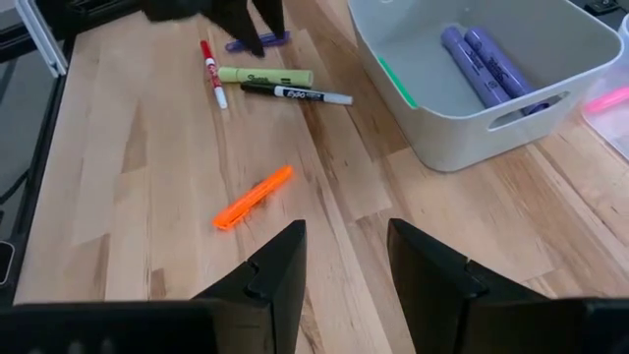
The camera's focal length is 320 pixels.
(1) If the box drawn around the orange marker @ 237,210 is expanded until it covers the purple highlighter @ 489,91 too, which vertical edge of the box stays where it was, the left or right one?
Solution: left
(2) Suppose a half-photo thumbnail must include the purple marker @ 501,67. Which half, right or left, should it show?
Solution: right
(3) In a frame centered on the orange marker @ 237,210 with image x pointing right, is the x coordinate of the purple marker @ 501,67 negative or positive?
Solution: positive
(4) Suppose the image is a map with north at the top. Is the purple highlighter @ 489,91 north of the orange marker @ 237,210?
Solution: yes
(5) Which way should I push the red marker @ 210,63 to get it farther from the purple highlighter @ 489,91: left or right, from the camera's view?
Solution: left
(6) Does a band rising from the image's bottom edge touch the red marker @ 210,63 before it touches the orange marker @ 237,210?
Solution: no
